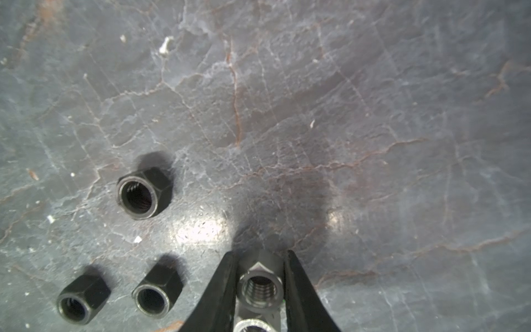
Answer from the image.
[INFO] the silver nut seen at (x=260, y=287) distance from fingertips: 0.4 in
